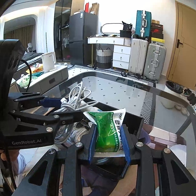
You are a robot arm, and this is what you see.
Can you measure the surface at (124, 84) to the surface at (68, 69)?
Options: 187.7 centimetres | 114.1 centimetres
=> 187.7 centimetres
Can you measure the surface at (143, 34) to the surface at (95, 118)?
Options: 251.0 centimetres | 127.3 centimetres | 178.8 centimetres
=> 178.8 centimetres
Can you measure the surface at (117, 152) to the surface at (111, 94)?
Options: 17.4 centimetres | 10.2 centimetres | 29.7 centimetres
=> 29.7 centimetres
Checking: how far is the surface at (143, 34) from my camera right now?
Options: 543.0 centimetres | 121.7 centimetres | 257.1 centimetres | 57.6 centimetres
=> 121.7 centimetres
